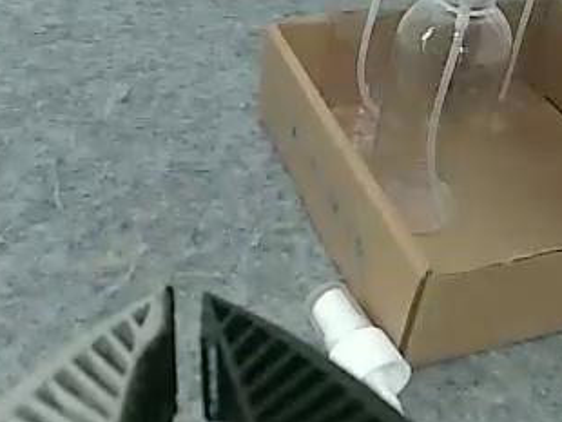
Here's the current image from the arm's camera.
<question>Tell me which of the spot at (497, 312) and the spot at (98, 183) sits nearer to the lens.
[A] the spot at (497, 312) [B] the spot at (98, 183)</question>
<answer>A</answer>
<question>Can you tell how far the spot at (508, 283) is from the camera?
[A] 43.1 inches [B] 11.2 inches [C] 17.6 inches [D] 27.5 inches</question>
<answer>B</answer>
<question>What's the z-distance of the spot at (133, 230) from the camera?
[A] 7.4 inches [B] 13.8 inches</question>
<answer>B</answer>
